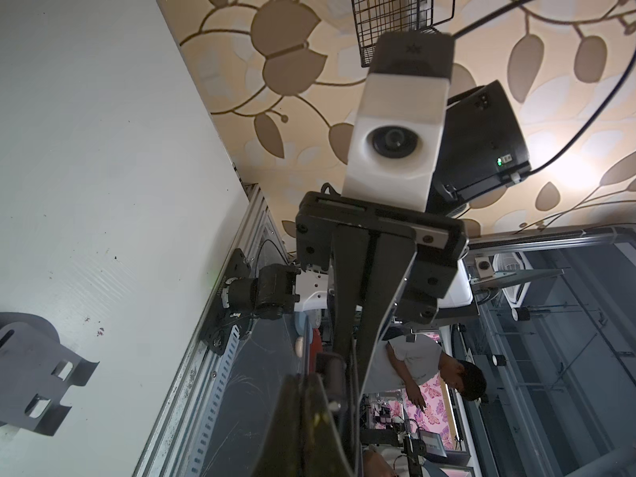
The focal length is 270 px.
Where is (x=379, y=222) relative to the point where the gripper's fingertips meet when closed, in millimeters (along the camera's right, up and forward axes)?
(43, 59, 68)

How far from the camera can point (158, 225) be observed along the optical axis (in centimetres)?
37.2

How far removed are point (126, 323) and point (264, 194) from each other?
500mm

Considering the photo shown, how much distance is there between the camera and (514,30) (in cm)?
48.0

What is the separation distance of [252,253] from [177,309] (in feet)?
0.861

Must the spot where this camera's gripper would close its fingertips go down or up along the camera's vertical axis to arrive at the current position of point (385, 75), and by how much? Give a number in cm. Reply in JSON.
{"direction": "up", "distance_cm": 12.0}

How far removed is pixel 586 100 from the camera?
0.541 meters

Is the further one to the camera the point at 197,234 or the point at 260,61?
the point at 260,61

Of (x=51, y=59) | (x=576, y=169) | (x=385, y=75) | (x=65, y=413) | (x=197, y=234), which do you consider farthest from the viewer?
(x=576, y=169)

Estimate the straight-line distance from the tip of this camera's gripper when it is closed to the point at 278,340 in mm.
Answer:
689

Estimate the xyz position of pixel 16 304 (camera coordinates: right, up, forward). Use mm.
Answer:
(-263, -53, 213)

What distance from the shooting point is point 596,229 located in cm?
71.8

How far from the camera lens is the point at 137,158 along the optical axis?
34.9cm

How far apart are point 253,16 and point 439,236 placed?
54.4 centimetres

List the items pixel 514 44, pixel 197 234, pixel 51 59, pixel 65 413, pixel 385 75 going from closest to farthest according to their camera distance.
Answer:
1. pixel 385 75
2. pixel 65 413
3. pixel 51 59
4. pixel 197 234
5. pixel 514 44

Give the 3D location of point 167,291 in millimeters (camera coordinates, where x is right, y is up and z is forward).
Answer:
(-223, -73, 377)

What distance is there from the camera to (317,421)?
0.071 m

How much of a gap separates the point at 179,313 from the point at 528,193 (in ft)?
2.634

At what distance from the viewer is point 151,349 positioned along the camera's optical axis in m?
0.342

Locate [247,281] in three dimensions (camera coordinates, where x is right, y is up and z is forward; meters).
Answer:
(-0.136, -0.077, 0.502)

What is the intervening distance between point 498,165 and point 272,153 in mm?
548

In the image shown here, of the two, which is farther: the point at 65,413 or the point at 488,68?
the point at 488,68

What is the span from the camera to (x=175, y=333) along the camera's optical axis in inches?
15.12

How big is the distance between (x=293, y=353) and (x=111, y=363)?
0.618m

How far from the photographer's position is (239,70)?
0.554 m

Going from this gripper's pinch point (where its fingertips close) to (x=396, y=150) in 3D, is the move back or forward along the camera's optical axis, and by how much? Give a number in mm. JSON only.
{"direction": "forward", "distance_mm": 49}

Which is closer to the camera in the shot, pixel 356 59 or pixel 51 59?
pixel 51 59
